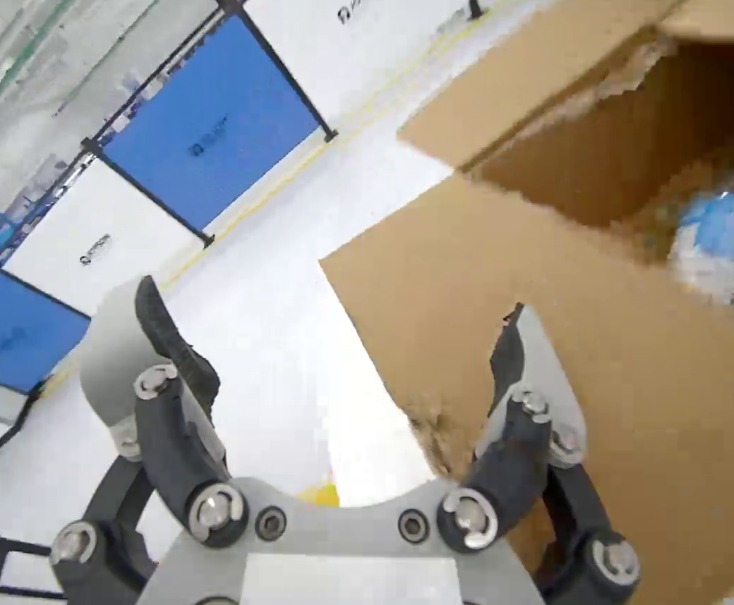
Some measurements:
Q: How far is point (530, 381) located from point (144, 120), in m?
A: Just about 3.01 m.
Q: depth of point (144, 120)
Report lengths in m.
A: The depth is 2.22 m.
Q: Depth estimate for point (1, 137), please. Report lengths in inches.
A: Somewhere near 111 in.
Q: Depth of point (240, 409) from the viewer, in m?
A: The camera is 1.47 m from point (240, 409).
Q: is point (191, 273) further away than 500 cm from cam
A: no
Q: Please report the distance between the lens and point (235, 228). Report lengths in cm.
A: It's 267 cm away.
